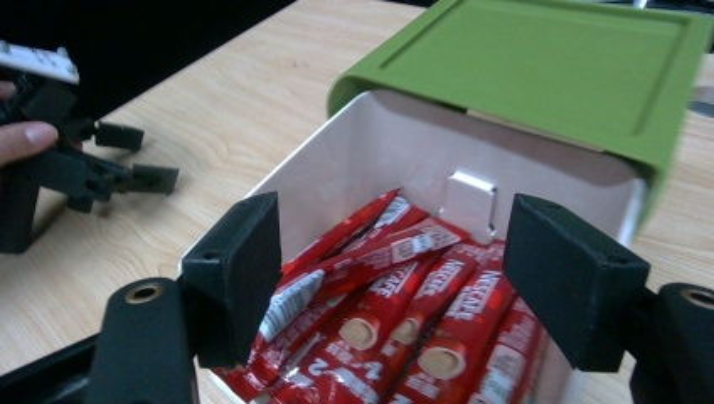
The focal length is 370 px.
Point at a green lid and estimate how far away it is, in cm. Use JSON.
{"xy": [576, 71], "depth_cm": 16.8}
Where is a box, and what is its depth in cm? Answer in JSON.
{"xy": [521, 96], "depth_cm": 16.0}
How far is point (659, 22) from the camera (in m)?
0.187
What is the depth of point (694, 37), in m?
0.169
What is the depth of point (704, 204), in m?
0.256
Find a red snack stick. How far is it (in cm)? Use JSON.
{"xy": [460, 261], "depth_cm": 18.8}
